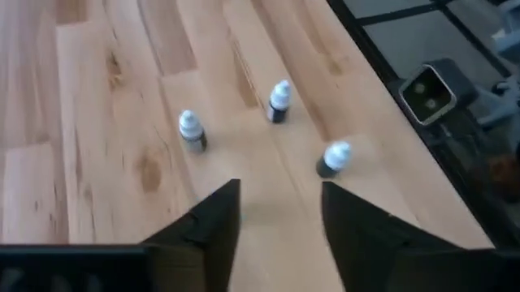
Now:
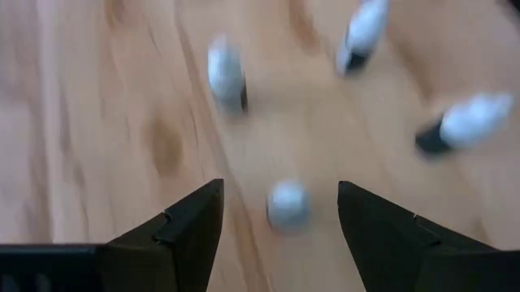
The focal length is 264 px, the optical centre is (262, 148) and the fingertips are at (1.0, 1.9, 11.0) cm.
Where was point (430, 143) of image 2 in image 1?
[322, 167]
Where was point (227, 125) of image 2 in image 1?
[192, 157]
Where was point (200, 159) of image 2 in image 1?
[173, 180]
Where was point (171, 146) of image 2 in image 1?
[153, 172]
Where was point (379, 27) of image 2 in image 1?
[290, 94]
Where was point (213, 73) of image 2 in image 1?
[182, 124]
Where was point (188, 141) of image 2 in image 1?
[165, 168]
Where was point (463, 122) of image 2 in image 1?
[333, 155]
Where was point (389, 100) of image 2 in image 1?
[301, 139]
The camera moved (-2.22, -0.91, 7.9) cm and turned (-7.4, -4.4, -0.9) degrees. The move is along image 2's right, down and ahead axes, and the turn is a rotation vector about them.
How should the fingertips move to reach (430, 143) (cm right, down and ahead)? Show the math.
Same point in image 1: (322, 167)
Lens distortion: small
Corrected for the turn = (322, 167) rotated by (7.4, 4.4, 0.9) degrees = (344, 134)
Parallax in x = 344 − 430 = -86 px
Pixels from centre = 344 − 262 = 82 px
Depth = (focal length × move right − pixels from centre × move ahead) / parallax = (264 × (-2.22) − 82 × 7.9) / (-86) = (-586.08 − 647.8) / (-86) = -1233.88 / (-86) = 14.3 cm
Right of the camera = (x − centre x) × depth / focal length = (430 − 262) × 14.3 / 264 = 9.1 cm
Down from the camera = (y − centre y) × depth / focal length = (143 − 148) × 14.3 / 264 = -0.3 cm
Offset = (right, down, depth) − fingertips = (9.1, -0.3, 14.3) − (1.0, 1.9, 11.0) = (8.1, -2.2, 3.3) cm
Would closing now pinch that exact spot? no
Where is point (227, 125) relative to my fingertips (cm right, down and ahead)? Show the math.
Same point in image 1: (192, 157)
Lens distortion: small, but there's too little parallax to triangulate reliably
Depth ≈ 15.6 cm
Right of the camera = (x − centre x) × depth / focal length = (227 − 262) × 15.6 / 264 = -2.1 cm
Down from the camera = (y − centre y) × depth / focal length = (125 − 148) × 15.6 / 264 = -1.4 cm
Offset = (right, down, depth) − fingertips = (-2.1, -1.4, 15.6) − (1.0, 1.9, 11.0) = (-3.1, -3.3, 4.6) cm
Would closing now pinch that exact spot? no
